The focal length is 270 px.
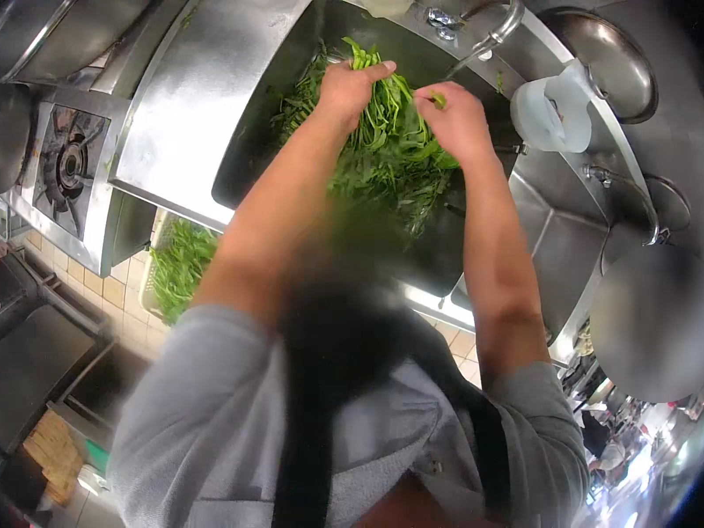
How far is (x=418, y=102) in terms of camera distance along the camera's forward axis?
12.65 inches

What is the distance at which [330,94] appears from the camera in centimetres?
28.6

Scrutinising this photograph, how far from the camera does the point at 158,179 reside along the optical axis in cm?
38.1

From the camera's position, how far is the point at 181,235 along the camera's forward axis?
0.58 metres

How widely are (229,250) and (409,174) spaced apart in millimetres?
578

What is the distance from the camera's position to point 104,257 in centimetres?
43.9

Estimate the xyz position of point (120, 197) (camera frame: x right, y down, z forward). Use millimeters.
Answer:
(-503, -148, 417)

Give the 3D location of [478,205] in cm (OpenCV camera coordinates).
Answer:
(15.7, -7.2, 30.2)

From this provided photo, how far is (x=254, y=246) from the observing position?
10.22 inches

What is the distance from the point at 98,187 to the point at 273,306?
497 millimetres

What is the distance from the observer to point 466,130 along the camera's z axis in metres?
0.29

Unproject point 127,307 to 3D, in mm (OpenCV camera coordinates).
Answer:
(-1375, 270, 1226)

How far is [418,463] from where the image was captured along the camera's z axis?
0.15 metres

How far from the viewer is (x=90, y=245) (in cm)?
39.1
